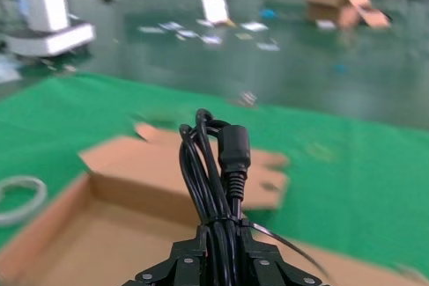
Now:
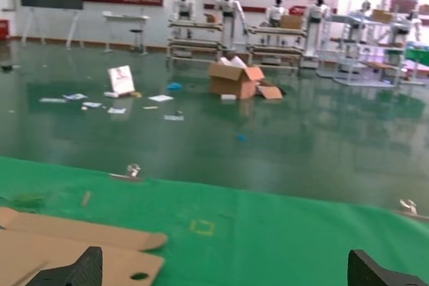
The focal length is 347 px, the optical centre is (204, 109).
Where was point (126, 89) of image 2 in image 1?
[219, 17]
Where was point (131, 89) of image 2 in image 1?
[225, 17]
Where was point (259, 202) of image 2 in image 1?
[374, 132]
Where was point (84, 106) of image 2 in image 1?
[180, 36]
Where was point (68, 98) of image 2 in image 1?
[164, 27]
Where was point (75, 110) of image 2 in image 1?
[171, 39]
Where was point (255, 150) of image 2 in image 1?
[354, 81]
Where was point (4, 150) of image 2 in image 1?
[114, 76]
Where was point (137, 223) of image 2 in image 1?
[258, 143]
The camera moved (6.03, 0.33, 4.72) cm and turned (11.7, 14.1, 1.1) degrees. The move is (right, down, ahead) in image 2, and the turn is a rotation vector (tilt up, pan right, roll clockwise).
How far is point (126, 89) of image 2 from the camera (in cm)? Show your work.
In image 1: (219, 17)
Lens distortion: small
Without the rotation = (219, 17) rotated by (-11.7, -14.1, -1.1) degrees = (132, 90)
Parallax in x = 132 - 126 = 6 px, too small to triangulate
Depth ~ 419.6 cm
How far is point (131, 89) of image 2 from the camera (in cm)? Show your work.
In image 1: (225, 17)
Lens distortion: small
Without the rotation = (225, 17) rotated by (-11.7, -14.1, -1.1) degrees = (138, 90)
Parallax in x = 138 - 131 = 7 px, too small to triangulate
Depth ~ 427.7 cm
